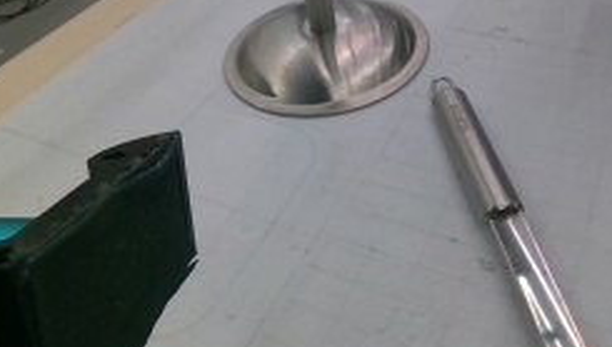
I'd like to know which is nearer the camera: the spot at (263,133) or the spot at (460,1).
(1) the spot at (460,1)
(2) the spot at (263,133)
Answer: 2
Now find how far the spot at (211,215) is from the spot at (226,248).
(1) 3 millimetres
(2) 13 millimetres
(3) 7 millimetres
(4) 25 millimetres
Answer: 4
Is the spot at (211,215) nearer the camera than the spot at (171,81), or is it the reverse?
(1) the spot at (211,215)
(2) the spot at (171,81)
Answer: 1
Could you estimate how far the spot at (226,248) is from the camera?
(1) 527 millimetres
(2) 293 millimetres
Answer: 2
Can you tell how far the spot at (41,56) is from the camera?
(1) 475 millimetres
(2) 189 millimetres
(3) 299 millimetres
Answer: 1
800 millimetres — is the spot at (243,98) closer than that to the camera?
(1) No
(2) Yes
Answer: 2
